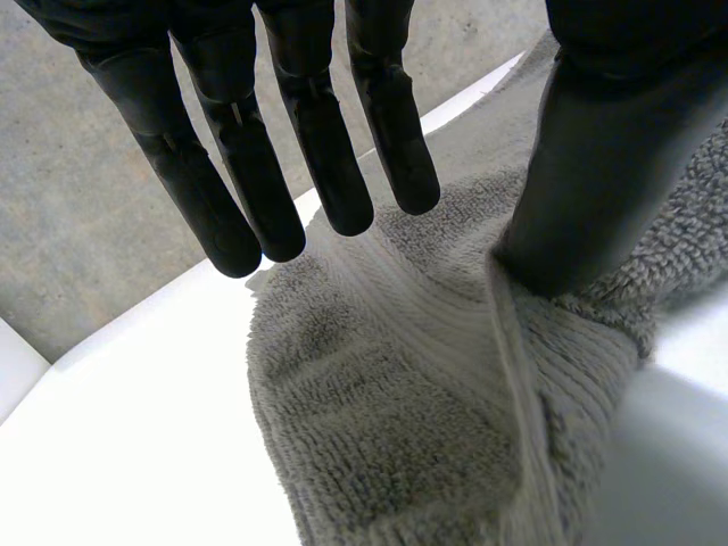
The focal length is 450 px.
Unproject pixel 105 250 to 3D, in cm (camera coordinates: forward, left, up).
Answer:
(60.9, 35.7, 3.6)

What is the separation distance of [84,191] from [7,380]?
0.248 m

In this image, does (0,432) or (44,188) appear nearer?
(0,432)

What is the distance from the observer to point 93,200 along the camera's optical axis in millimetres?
589

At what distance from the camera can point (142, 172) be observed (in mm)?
598

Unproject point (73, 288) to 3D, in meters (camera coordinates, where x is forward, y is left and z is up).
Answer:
(0.609, 0.401, -0.016)

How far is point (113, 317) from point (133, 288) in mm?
53

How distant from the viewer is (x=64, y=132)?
0.561m

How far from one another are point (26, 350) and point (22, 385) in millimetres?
66

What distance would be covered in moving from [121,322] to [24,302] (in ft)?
0.481

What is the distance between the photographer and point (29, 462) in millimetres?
330

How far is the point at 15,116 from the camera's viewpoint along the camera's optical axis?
0.543 m

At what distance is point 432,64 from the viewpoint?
0.673 metres

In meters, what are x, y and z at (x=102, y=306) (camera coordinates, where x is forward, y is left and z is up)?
(0.626, 0.370, -0.042)

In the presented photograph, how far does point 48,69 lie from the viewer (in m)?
0.541

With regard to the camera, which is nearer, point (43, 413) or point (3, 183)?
point (43, 413)

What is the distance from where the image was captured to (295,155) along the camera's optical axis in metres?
0.648

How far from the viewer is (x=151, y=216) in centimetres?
61.5

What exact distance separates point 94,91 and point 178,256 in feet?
0.761

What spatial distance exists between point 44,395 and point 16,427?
5.2 cm

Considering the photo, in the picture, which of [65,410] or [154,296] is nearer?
[65,410]
